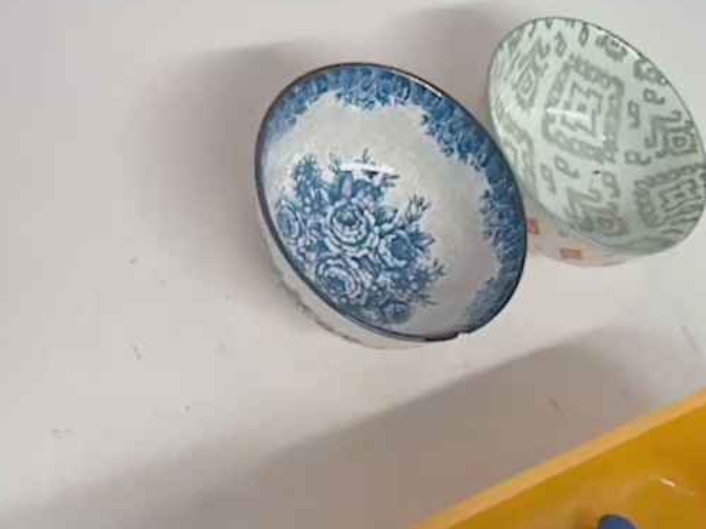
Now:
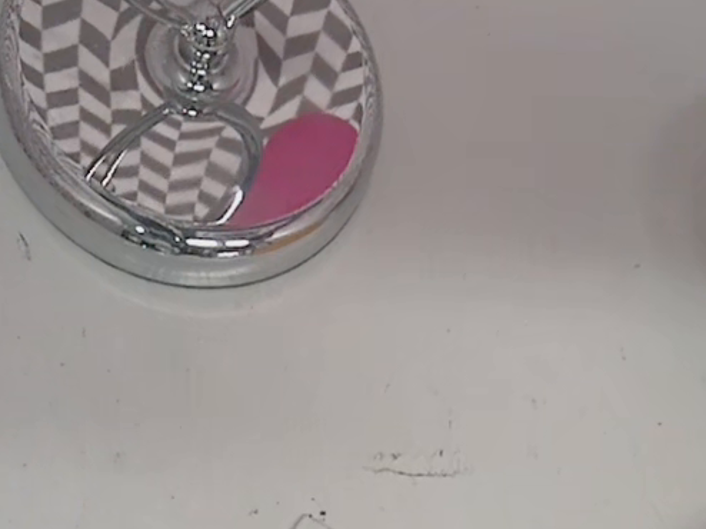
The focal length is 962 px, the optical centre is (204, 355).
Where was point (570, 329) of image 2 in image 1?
[82, 342]
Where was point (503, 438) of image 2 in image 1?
[33, 478]
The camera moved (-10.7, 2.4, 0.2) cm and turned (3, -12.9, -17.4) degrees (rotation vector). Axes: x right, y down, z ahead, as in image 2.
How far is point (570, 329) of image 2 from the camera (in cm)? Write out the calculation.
In image 1: (82, 342)
Lens distortion: small
Corrected for the turn = (82, 342) rotated by (-3, 12.9, 17.4) degrees = (298, 389)
Parallax in x = 298 - 570 = -272 px
Pixels from centre = 298 - 204 = 94 px
Depth = (focal length * move right - pixels from centre * move ahead) / parallax = (962 * (-10.7) - 94 * 0.2) / (-272) = (-10293.4 - 18.8) / (-272) = -10312.2 / (-272) = 37.9 cm
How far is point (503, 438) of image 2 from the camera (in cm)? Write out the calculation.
In image 1: (33, 478)
Lens distortion: small, but non-square pixels can throw off triangulation
Depth by eye ~ 35.9 cm
